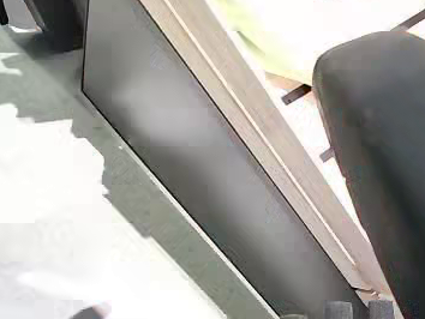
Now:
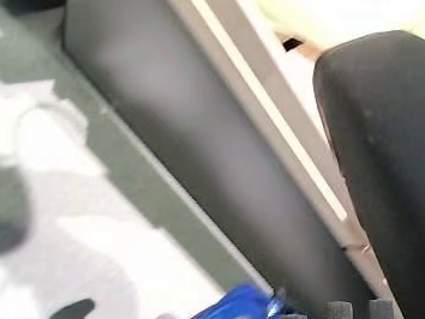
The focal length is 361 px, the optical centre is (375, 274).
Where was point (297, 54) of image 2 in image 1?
[304, 102]
